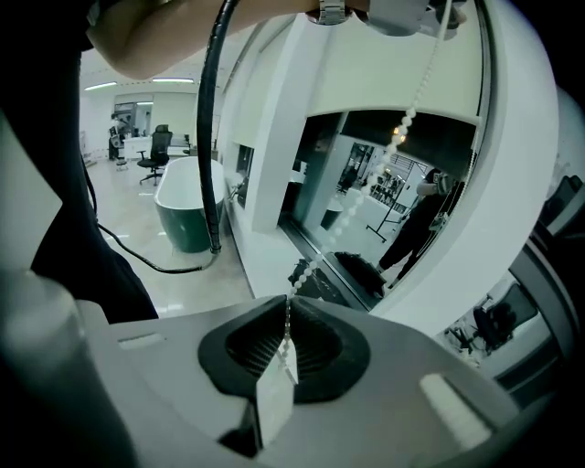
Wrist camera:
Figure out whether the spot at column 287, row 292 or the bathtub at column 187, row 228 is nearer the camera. The spot at column 287, row 292.
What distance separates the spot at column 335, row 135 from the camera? 30.8 inches.
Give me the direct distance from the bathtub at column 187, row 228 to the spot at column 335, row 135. 48.2 inches.
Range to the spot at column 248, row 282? 39.4 inches.
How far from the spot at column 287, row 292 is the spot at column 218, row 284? 24.3 inches.
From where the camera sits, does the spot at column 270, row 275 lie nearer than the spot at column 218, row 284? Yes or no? Yes.
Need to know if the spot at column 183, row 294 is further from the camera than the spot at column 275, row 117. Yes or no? Yes.
